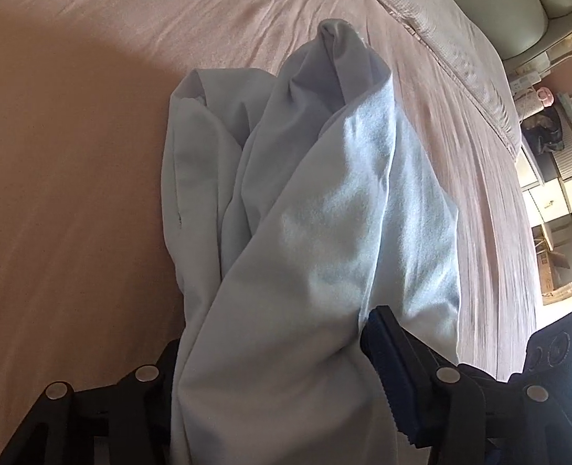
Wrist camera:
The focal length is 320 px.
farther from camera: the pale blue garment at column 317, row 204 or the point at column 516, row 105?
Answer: point at column 516, row 105
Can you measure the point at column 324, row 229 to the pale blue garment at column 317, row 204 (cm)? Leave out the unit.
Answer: 0.7
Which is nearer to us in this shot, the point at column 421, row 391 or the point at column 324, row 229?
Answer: point at column 421, row 391
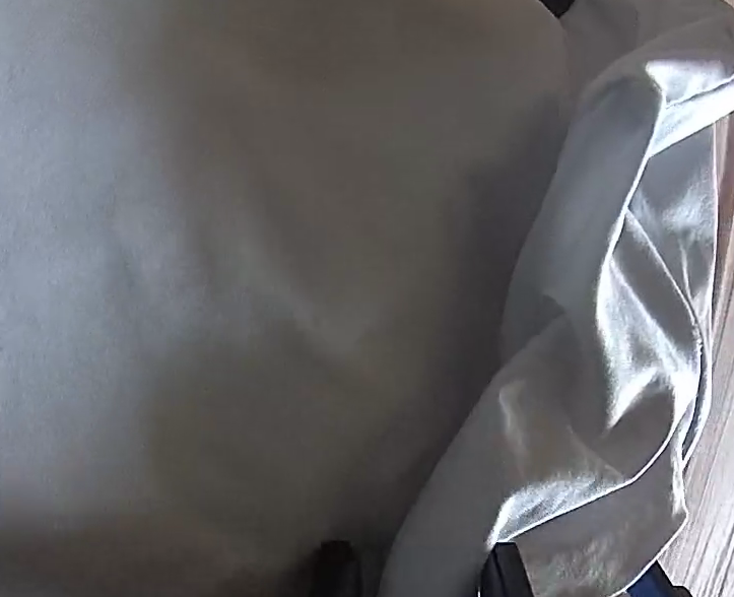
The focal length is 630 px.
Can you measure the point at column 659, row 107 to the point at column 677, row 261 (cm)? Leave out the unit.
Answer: 4.5
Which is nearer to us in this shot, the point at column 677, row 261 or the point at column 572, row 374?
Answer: point at column 572, row 374
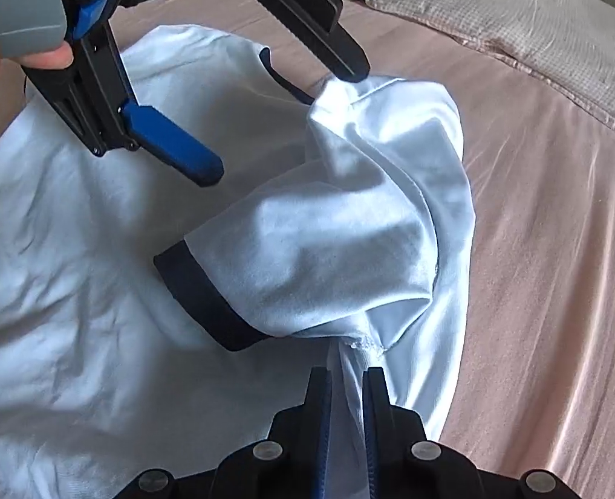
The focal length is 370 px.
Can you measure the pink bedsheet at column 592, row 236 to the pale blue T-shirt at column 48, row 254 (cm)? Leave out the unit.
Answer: 35.0
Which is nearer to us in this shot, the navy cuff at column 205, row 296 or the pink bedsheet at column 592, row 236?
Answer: navy cuff
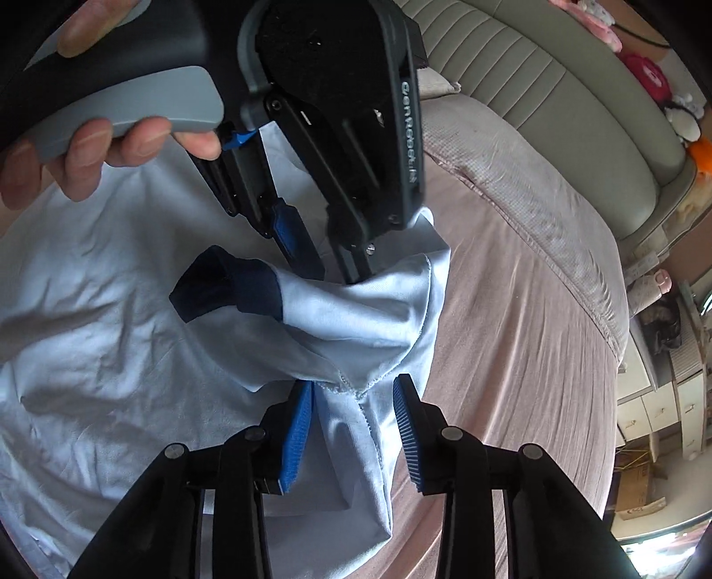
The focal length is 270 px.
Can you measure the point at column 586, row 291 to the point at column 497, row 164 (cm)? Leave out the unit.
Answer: 27.7
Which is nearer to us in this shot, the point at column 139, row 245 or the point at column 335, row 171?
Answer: point at column 335, row 171
